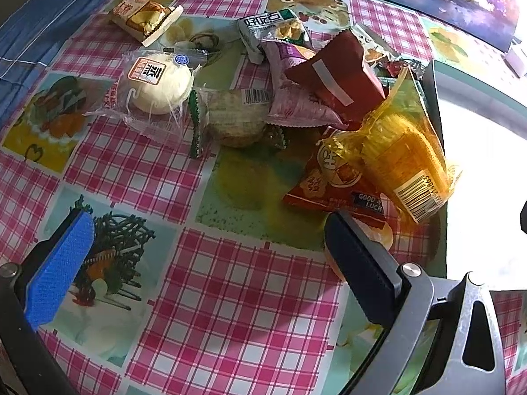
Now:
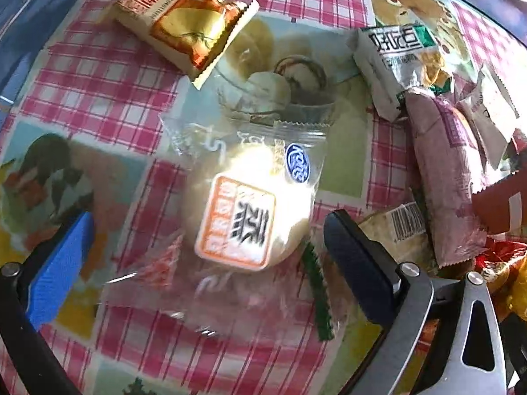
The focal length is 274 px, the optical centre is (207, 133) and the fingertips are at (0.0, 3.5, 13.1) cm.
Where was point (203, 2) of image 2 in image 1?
[152, 7]
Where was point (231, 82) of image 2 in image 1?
[164, 45]
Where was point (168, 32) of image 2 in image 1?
[133, 22]
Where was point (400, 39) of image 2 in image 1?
[266, 18]
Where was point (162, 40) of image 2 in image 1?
[131, 26]
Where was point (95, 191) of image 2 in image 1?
[87, 96]
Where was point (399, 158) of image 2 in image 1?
[259, 75]
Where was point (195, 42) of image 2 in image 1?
[145, 25]
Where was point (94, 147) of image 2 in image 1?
[91, 78]
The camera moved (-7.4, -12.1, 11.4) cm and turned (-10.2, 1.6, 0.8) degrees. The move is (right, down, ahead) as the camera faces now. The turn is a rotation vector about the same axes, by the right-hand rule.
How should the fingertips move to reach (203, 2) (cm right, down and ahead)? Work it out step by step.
Match in image 1: (152, 7)
Lens distortion: too large to triangulate
Estimated depth ~ 15.4 cm
Right of the camera ~ -0.3 cm
Down from the camera ~ -8.0 cm
From the fingertips = (right, down, depth) - fingertips = (-0.3, -8.0, 15.4) - (0.0, 3.5, 13.1) = (-0.3, -11.5, 2.3) cm
If I closed now, would that point be between the fingertips? no
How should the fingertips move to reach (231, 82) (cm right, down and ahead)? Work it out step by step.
Match in image 1: (164, 45)
Lens distortion: small
Corrected for the turn = (164, 45) rotated by (10.2, -1.6, -0.8) degrees = (151, -13)
Disparity in y = -13 - 82 = -95 px
Pixels from centre = -13 - 133 = -146 px
Depth = (focal length * move down - pixels from centre * move ahead) / disparity = (274 * (-12.1) - (-146) * 11.4) / (-95) = (-3315.4 - (-1664.4)) / (-95) = -1651 / (-95) = 17.4 cm
Right of the camera = (x - centre x) * depth / focal length = (231 - 207) * 17.4 / 274 = 1.5 cm
Down from the camera = (y - centre y) * depth / focal length = (82 - 133) * 17.4 / 274 = -3.2 cm
From the fingertips = (right, down, depth) - fingertips = (1.5, -3.2, 17.4) - (0.0, 3.5, 13.1) = (1.5, -6.7, 4.3) cm
If I closed now, would that point be between the fingertips? no
